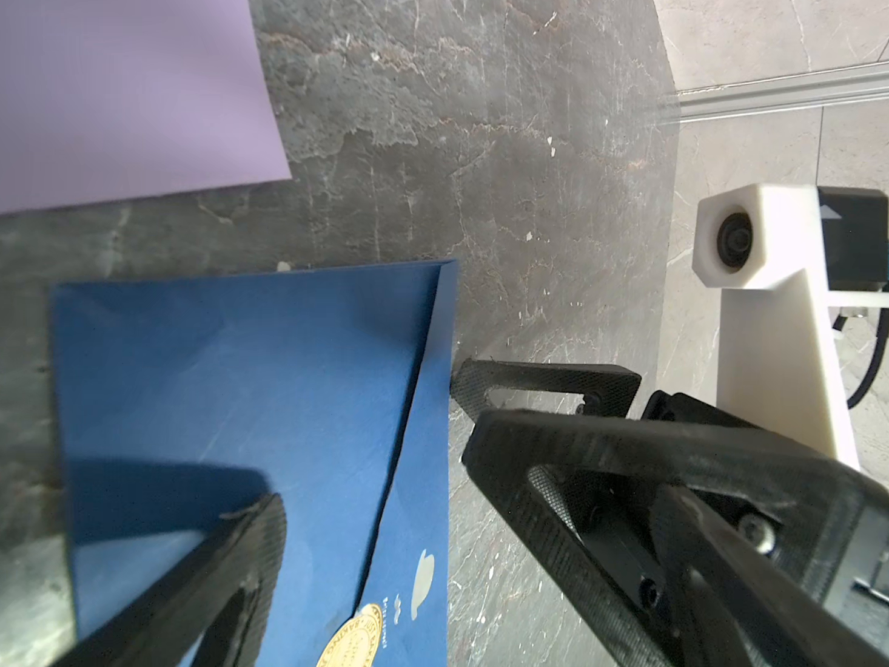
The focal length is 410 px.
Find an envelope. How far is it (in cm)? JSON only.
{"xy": [243, 387], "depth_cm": 9.2}
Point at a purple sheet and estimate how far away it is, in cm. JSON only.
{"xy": [77, 86], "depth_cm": 6.6}
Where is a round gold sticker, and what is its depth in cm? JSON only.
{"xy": [352, 640], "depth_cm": 12.7}
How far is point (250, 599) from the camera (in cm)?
8.3
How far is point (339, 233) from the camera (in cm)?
11.2
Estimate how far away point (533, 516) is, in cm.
9.4
